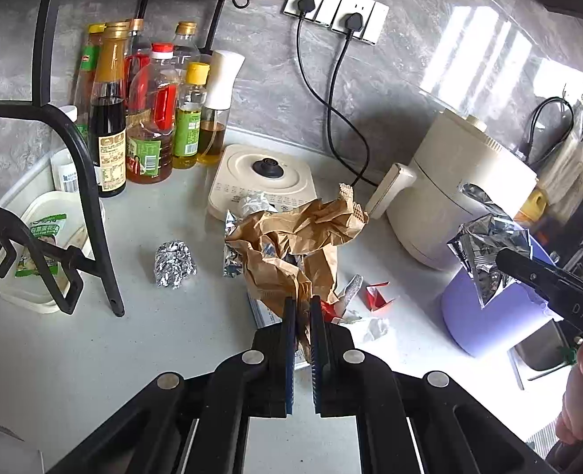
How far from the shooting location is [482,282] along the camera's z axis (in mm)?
180

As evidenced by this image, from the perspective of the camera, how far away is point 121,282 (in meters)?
0.256

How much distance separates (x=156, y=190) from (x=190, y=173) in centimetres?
7.6

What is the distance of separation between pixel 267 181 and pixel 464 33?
511 mm

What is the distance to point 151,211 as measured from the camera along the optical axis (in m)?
0.349

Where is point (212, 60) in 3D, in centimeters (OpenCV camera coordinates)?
(-13.0, -28.7, 36.5)

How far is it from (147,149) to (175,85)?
10.1 centimetres

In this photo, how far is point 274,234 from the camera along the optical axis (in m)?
0.137

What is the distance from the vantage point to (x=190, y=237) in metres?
0.340

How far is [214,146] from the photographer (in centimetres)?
46.9

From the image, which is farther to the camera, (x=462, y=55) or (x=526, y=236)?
(x=462, y=55)

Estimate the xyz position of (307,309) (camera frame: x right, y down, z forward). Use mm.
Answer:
(7, 33, 121)

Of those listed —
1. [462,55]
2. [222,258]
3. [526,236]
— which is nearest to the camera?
[526,236]

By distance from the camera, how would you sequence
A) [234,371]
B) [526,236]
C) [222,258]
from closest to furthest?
1. [234,371]
2. [526,236]
3. [222,258]

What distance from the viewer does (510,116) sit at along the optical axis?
1.488 feet

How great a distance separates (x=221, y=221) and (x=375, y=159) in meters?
0.367

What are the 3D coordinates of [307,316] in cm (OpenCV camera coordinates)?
(0.7, 3.6, 11.9)

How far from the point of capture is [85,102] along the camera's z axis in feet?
0.841

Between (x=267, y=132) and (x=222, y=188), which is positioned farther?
(x=267, y=132)

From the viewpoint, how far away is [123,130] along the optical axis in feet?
0.981

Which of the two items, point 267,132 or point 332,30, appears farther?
point 267,132

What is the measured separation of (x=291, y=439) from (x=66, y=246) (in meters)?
0.309

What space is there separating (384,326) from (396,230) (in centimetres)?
23.1
